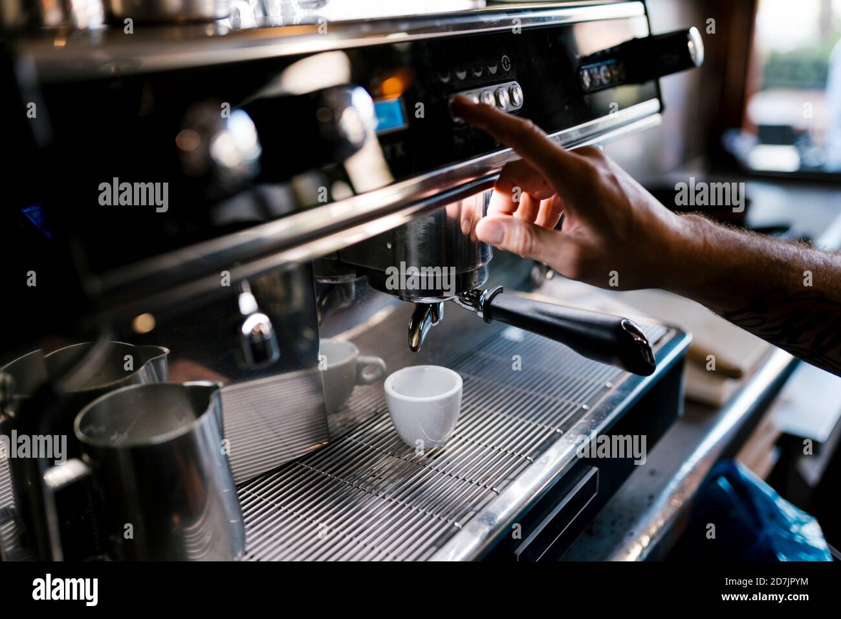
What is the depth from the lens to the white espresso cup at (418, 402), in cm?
70.1
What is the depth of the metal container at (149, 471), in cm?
48.0
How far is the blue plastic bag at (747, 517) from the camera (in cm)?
94.8
